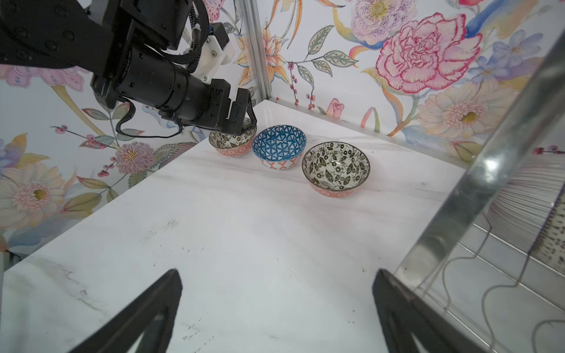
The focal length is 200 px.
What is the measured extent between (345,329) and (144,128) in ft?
1.870

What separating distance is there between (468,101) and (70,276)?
0.774 meters

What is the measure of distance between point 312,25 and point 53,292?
2.350 ft

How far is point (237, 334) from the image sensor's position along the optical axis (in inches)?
10.09

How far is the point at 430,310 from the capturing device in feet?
0.218

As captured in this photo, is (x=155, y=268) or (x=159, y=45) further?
(x=155, y=268)

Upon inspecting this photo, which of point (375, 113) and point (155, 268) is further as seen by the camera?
point (375, 113)

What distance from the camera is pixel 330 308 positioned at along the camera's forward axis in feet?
0.854

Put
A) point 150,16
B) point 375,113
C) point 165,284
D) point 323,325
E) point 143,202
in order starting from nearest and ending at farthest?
point 165,284 → point 150,16 → point 323,325 → point 143,202 → point 375,113

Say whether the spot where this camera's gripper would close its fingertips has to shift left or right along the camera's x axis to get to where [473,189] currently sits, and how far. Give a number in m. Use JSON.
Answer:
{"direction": "right", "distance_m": 0.137}

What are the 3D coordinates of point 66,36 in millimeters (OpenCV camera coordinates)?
(-152, -89, 143)

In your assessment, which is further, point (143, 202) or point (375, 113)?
point (375, 113)

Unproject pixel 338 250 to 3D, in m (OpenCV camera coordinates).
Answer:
(0.099, 0.122, 0.310)

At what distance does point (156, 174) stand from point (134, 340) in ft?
1.644

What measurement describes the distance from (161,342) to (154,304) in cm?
1.8

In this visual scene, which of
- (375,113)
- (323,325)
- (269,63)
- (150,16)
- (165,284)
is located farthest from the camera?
(269,63)

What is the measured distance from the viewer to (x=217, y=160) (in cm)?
50.0

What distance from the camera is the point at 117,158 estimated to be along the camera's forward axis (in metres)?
0.489

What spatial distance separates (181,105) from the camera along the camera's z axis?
24.4 centimetres

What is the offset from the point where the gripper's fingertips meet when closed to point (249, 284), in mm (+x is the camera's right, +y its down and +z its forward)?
(-38, 113, 201)

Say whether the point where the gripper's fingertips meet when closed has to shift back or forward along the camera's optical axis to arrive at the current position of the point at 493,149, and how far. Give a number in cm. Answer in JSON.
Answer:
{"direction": "forward", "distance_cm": 3.2}

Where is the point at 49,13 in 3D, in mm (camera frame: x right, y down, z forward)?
(-152, -97, 133)

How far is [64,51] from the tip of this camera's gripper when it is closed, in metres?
0.207

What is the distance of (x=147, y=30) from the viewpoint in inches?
7.51

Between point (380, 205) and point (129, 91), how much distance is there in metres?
0.391

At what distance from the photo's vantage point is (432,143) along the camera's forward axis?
44.1cm

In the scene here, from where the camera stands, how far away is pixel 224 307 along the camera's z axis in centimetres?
27.8
